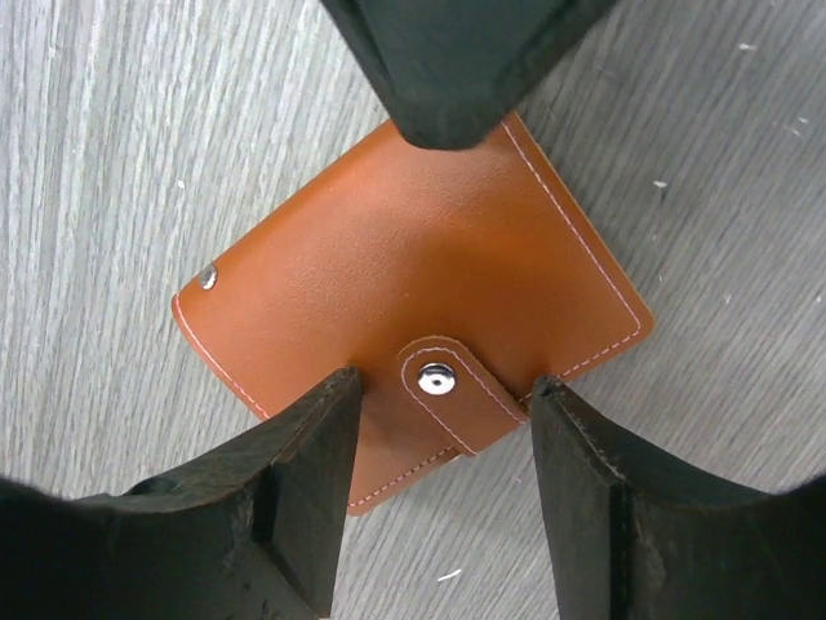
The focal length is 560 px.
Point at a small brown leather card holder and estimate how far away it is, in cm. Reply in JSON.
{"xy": [427, 274], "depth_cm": 13.6}
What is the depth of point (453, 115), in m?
0.08
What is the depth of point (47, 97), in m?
0.14
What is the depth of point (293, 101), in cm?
13.8
